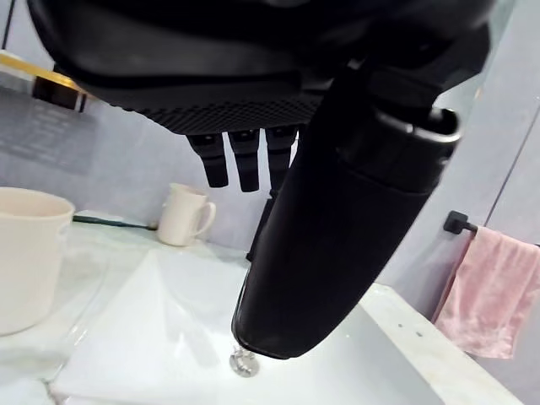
the depth at the point at x=118, y=385?
1. 392 millimetres 2. 210 millimetres
2
Please estimate how far the point at x=135, y=236 lies from the point at x=504, y=124.
1. 225 millimetres 2. 1897 millimetres 3. 931 millimetres 4. 457 millimetres
3
The point at x=118, y=385 from the point at x=457, y=322, distance?
1. 1703 millimetres 2. 396 millimetres 3. 822 millimetres
3
Along the camera's optical axis, how much farther is the point at x=504, y=124 than the point at x=64, y=13?
1. 5314 millimetres 2. 1280 millimetres 3. 2608 millimetres 4. 628 millimetres
4
How far off is the point at x=135, y=236 from whoever took this picture?
1. 294 millimetres 2. 503 millimetres
2
Would you say the point at x=457, y=322 lies more than 1000 millimetres from where the camera is?
1. No 2. Yes
1
Report the depth value at the point at x=248, y=45.
1. 45 millimetres 2. 24 millimetres 3. 13 millimetres 4. 86 millimetres
1
